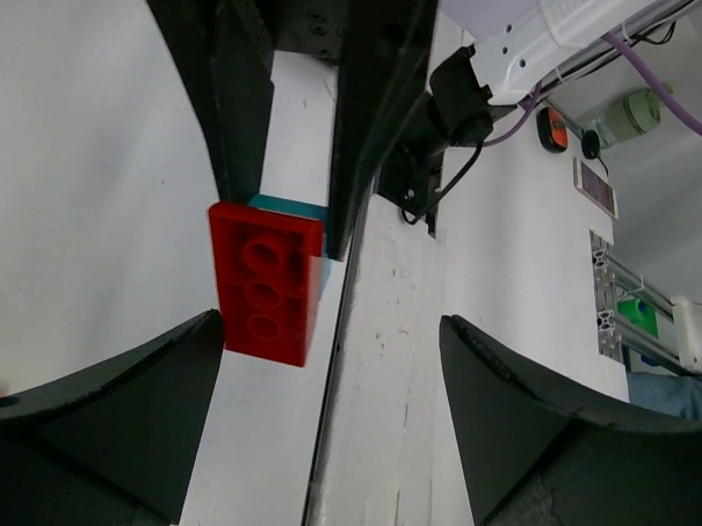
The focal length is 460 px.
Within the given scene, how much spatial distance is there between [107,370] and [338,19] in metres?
0.13

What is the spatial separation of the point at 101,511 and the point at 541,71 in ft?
1.53

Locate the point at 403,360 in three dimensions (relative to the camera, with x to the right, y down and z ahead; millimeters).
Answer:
(56, 105, 485)

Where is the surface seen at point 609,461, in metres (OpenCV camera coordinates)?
(0.031, 0.024, 0.054)

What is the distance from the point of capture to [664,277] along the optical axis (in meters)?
1.42

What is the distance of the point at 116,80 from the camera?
382mm

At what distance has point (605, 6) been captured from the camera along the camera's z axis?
361 mm

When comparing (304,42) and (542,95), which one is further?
(542,95)

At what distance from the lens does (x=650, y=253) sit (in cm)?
139.8

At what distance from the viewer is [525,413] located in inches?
3.15

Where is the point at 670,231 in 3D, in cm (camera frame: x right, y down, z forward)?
(92.4, -9.2, 130.9)

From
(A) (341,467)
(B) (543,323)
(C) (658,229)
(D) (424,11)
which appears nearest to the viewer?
(D) (424,11)

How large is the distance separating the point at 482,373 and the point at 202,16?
0.373 feet

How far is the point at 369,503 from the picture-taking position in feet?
1.35

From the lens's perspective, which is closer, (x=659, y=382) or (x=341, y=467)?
(x=341, y=467)

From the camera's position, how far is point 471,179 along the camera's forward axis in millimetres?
671

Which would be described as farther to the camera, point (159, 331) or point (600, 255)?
point (600, 255)

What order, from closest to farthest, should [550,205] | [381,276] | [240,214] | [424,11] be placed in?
[424,11], [240,214], [381,276], [550,205]

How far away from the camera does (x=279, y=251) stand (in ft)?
0.43

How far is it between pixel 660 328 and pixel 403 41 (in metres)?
1.03

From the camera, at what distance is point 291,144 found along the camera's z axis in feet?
1.57

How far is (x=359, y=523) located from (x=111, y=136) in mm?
394

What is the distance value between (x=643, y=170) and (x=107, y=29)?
3.833 ft
